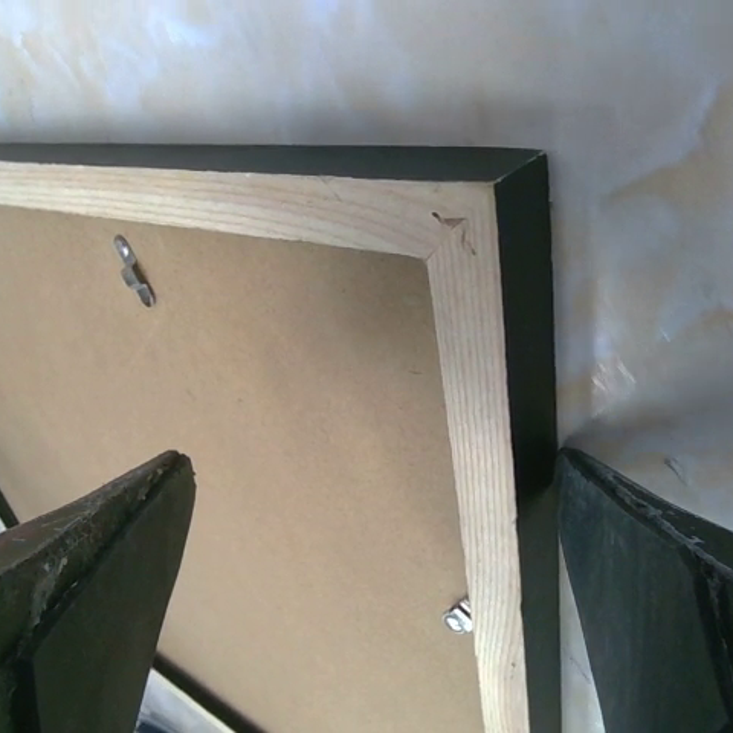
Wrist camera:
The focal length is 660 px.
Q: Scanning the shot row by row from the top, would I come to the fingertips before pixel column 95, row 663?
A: Yes.
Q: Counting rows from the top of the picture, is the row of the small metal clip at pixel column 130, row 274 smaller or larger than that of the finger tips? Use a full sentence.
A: The row number is smaller for the small metal clip at pixel column 130, row 274.
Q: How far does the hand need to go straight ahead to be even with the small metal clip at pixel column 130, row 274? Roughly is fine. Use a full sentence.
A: Measured along the approach axis, the fingertips are short of the small metal clip at pixel column 130, row 274 by 8 cm.
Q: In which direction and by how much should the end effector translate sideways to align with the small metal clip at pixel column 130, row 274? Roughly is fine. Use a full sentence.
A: The arm's lateral step to align the jaws with the small metal clip at pixel column 130, row 274 is 8 cm to the left.
